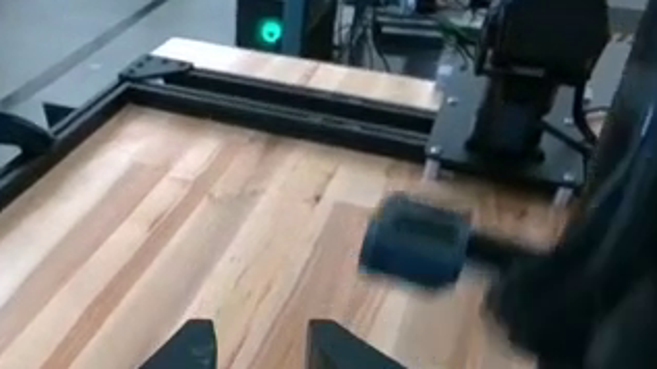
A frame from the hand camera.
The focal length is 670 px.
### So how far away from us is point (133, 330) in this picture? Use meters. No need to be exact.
Depth: 0.42 meters.

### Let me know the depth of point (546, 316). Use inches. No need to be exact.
The camera is 9 inches from point (546, 316).

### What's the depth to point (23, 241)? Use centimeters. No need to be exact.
I'd say 48 centimeters.

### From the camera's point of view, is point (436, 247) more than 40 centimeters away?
no

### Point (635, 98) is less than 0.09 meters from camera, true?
no

